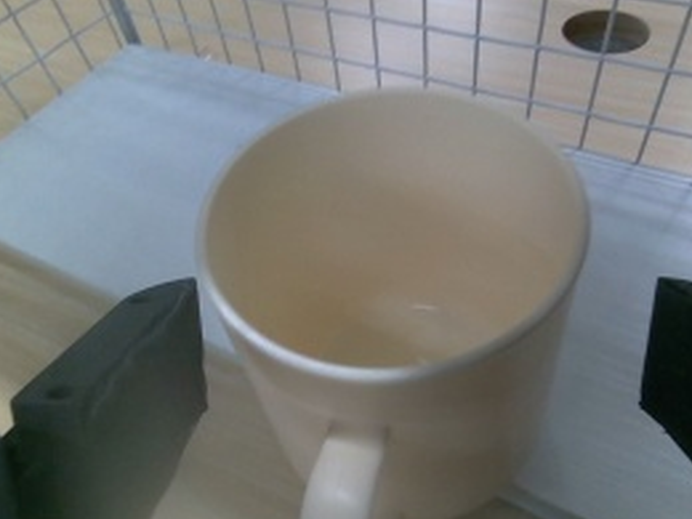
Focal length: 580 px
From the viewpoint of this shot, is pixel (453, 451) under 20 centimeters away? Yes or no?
yes
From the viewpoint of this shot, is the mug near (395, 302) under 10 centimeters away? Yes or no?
no
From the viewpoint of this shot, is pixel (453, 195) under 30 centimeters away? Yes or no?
yes
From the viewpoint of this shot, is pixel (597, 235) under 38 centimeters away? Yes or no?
yes
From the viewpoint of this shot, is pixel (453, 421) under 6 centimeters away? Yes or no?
no
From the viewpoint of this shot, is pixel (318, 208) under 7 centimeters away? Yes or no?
no
